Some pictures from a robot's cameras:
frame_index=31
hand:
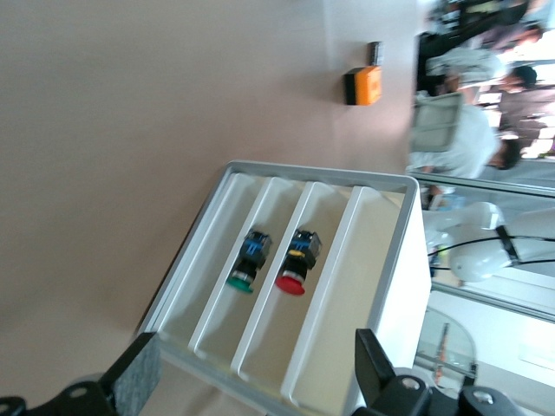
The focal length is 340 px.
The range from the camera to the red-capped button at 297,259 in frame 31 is 0.413 m.
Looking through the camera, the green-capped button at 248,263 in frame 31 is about 0.434 m away.
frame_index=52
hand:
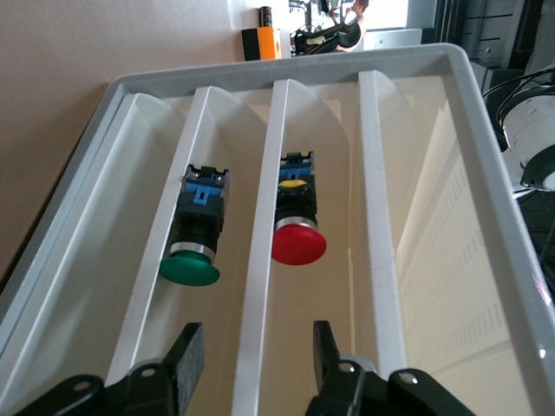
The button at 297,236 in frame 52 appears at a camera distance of 0.201 m.
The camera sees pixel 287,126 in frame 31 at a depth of 0.652 m.
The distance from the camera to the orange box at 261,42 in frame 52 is 0.668 m.
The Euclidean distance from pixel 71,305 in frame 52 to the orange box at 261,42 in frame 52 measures 0.613 m.
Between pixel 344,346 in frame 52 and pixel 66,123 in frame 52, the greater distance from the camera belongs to pixel 344,346 in frame 52.
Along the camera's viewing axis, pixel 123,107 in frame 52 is 0.282 m out.
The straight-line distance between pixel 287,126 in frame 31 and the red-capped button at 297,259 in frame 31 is 0.327 m.
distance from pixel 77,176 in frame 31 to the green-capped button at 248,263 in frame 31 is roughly 0.217 m
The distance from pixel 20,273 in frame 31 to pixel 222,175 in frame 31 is 0.276 m.
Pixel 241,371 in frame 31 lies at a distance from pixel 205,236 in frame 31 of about 0.196 m.
